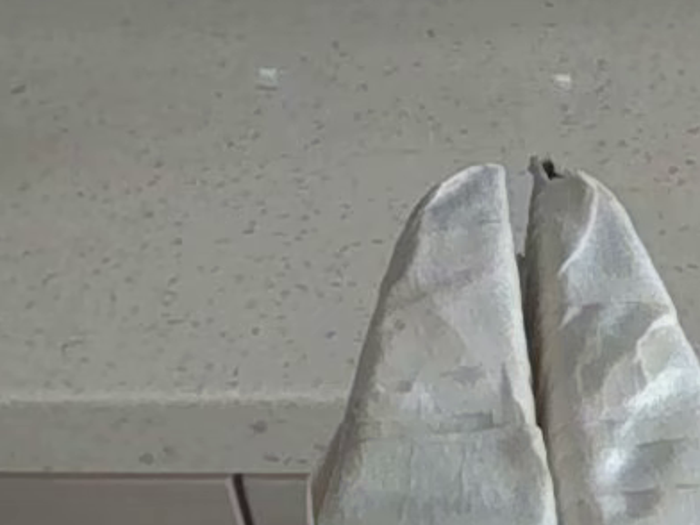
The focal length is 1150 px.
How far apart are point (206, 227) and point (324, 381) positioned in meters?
0.073

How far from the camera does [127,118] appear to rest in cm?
42.0

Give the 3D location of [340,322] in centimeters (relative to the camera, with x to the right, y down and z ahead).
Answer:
(-0.3, 1.8, 34.8)

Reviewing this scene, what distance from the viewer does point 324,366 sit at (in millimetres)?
339

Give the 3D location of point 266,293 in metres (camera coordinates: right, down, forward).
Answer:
(-0.025, 0.010, 0.357)

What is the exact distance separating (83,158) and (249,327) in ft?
0.332

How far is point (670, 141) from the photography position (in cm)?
38.9

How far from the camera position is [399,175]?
389 millimetres

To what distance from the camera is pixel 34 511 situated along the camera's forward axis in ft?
1.242

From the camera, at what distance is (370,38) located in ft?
1.457

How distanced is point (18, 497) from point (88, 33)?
18.6 centimetres

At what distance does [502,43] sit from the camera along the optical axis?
437 mm

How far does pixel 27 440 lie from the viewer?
0.353m

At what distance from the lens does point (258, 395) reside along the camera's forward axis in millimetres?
335

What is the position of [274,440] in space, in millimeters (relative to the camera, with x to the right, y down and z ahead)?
(-22, 53, 346)
